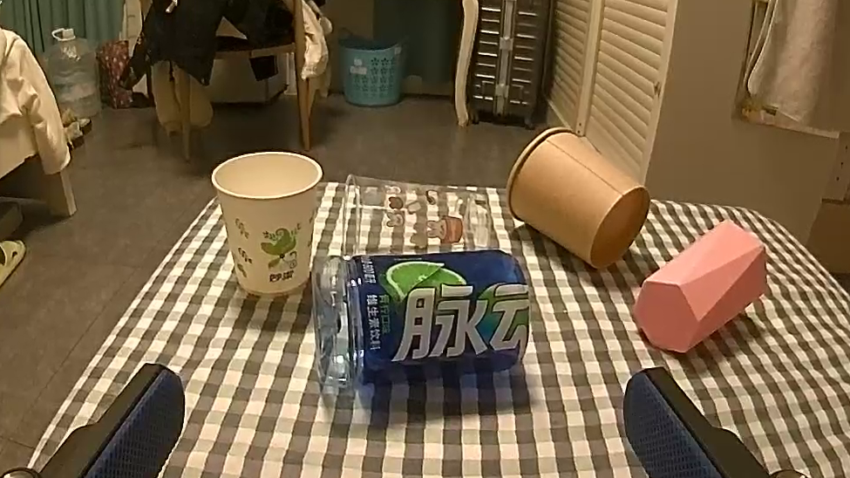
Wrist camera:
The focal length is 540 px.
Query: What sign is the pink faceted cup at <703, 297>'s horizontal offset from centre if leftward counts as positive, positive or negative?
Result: negative
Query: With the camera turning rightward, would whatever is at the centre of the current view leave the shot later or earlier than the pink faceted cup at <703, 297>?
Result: earlier
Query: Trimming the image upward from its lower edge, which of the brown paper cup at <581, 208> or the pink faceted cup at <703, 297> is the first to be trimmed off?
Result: the pink faceted cup
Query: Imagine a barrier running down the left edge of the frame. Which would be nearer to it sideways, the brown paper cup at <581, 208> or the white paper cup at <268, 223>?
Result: the white paper cup
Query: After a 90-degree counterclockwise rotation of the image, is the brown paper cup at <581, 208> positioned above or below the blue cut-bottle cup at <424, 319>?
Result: above
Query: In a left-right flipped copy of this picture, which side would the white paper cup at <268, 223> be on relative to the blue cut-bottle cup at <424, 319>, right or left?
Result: right
